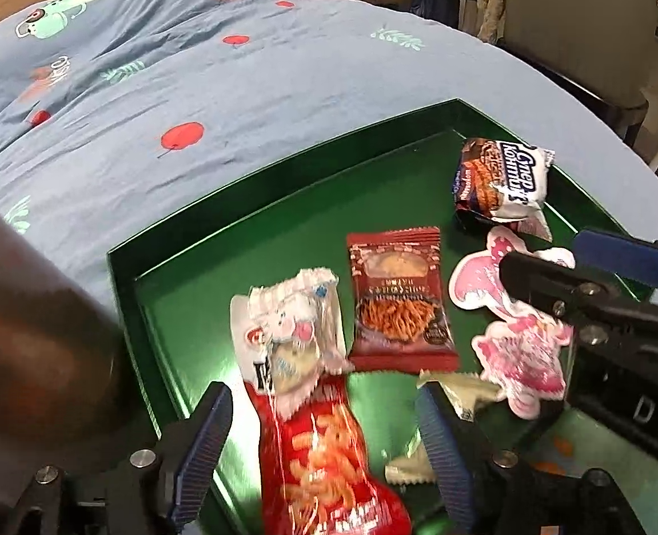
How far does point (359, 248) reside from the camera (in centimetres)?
20.1

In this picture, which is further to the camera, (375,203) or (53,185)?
(53,185)

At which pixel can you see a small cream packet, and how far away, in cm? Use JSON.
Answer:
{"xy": [463, 389], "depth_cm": 13.5}

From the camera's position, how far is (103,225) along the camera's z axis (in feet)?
0.762

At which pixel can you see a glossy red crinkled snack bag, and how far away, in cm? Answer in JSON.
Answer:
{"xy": [329, 490], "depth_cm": 13.0}

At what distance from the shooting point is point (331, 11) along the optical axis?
0.537 m

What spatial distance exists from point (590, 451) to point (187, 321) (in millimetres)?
237

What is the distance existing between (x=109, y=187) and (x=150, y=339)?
0.164 m

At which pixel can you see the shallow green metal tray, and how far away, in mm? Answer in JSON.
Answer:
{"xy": [263, 198], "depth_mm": 230}

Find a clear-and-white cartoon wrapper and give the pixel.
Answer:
(300, 332)

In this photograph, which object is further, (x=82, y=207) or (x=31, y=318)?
(x=82, y=207)

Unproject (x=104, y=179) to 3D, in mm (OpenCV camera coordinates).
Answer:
(-205, -85, 268)

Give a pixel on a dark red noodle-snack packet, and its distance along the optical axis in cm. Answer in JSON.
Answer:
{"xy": [400, 306], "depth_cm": 18.0}

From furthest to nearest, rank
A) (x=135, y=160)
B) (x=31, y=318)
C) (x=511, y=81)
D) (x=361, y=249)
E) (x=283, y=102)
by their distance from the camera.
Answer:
(x=511, y=81)
(x=283, y=102)
(x=135, y=160)
(x=361, y=249)
(x=31, y=318)

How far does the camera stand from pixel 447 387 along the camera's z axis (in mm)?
136

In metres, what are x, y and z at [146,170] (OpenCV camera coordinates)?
(-0.157, -0.088, 0.269)

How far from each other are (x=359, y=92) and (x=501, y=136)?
14.8 centimetres

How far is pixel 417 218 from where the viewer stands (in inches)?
8.86

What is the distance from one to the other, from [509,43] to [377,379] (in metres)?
1.000

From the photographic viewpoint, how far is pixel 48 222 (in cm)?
24.2

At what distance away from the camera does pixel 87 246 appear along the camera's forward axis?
0.221 meters

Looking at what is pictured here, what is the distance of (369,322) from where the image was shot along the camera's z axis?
6.86 inches
